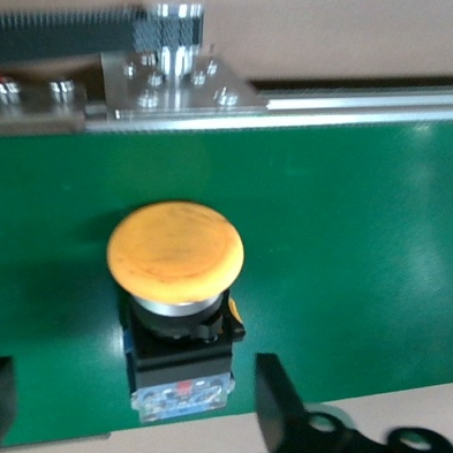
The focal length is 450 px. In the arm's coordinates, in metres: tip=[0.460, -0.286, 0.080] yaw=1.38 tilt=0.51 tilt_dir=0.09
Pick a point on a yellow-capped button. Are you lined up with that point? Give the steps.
Yellow-capped button: at (175, 253)
Where the gripper would land: (136, 368)
Error right in the picture ≈ 0.014 m
Error up in the picture ≈ 0.057 m
Picture right, in the arm's axes = (cos(yaw), sin(yaw)) = (cos(1.38), sin(1.38)) = (0.190, 0.982)
Picture up, in the arm's axes = (-sin(yaw), cos(yaw)) = (-0.982, 0.190)
Move = error right * picture right + error up * picture up = 0.014 * (0.190, 0.982) + 0.057 * (-0.982, 0.190) = (-0.053, 0.025) m
New position = tip + move = (0.460, -0.286) + (-0.053, 0.025) = (0.407, -0.261) m
Length of the move = sqrt((-0.053)^2 + 0.025^2) = 0.059 m
Lined up (within 0.02 m)? 0.059 >= 0.02, so no
